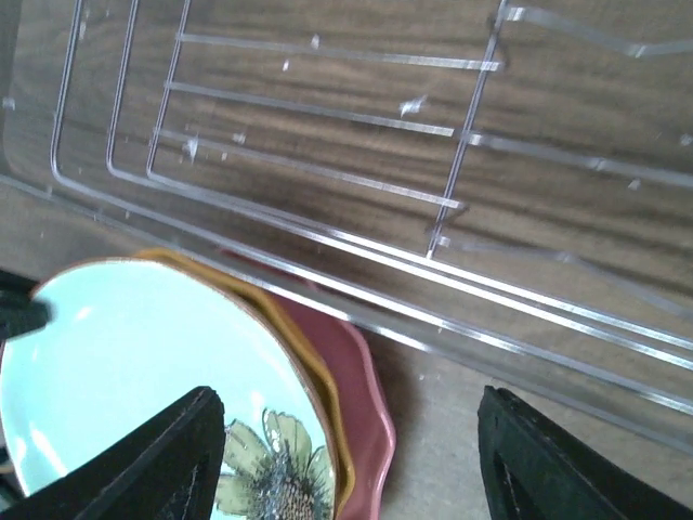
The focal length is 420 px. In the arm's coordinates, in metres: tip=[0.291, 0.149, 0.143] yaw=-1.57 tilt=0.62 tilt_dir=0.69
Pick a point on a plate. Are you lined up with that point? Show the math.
Plate: pixel (73, 411)
Spot straight below the gripper: (458, 335)
Error right in the image ≈ -0.213 m
Error up in the image ≈ -0.050 m
Image right, in the arm's axes = (cos(yaw), sin(yaw)) = (cos(-1.57), sin(-1.57)) = (0.001, -1.000)
Image up, in the arm's axes = (-sin(yaw), cos(yaw)) = (1.000, 0.001)
Move = error right × image right + error up × image up = -0.213 × (0.001, -1.000) + (-0.050) × (1.000, 0.001) = (-0.050, 0.213) m
New position = tip + move = (0.291, 0.149) + (-0.050, 0.213) = (0.241, 0.362) m
Distance to move = √((-0.050)² + 0.213²) = 0.219 m
Lined up (within 0.02 m)? 0.219 ≥ 0.02, so no
